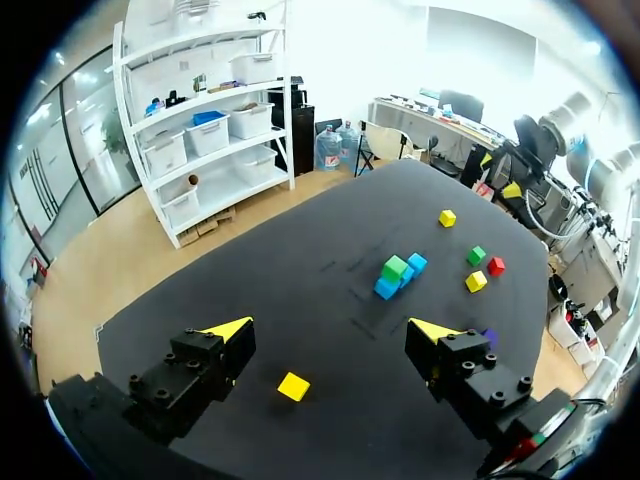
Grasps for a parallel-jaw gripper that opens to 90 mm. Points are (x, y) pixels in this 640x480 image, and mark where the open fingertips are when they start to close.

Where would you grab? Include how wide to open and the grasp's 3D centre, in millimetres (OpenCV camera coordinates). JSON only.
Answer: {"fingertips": [[436, 212], [454, 231]], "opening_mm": 74, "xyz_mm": [300, -60, 487]}

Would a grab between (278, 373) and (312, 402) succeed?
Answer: Yes

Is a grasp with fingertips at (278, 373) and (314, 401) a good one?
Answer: Yes

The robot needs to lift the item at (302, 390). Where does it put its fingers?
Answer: [[278, 378], [312, 397]]

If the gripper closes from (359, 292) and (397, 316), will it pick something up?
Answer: No

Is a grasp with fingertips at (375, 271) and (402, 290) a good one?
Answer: Yes

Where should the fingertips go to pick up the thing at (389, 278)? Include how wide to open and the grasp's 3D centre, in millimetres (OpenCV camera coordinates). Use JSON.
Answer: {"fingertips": [[373, 265], [408, 291]], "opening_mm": 75, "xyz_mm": [103, 56, 339]}

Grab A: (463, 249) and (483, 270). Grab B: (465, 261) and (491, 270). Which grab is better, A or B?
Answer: A

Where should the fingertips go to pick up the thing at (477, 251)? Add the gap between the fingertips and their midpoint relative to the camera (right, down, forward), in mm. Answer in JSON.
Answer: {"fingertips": [[460, 252], [486, 262]], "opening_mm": 77, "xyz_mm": [335, 31, 405]}

